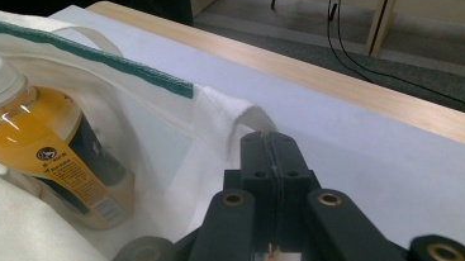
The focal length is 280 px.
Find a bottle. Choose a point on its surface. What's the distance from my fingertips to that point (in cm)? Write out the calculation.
Where the fingertips would meet: pixel (263, 158), depth: about 11.2 cm
Bottle: pixel (37, 137), depth: about 16.9 cm
Forward = object depth - fingertip depth = 16.9 - 11.2 = 5.7 cm
Right of the fingertips: about -13.5 cm
Down from the fingertips: about -0.9 cm
Distance = sqrt(forward^2 + right^2 + down^2) = sqrt(5.7^2 + (-13.5)^2 + (-0.9)^2) = 14.7 cm
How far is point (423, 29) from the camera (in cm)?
152.9
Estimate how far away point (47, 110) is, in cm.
17.3
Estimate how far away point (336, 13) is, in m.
1.713
